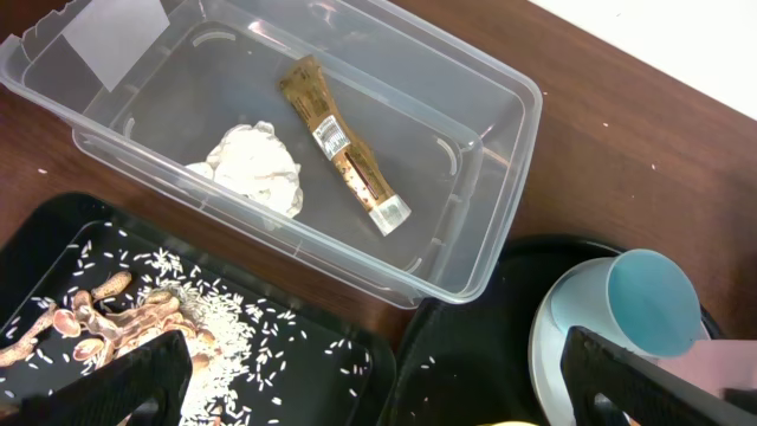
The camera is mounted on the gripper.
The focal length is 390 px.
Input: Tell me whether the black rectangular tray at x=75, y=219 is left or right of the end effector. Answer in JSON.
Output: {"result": "left"}
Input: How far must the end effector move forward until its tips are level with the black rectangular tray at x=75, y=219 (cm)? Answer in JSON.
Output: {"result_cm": 18.0}
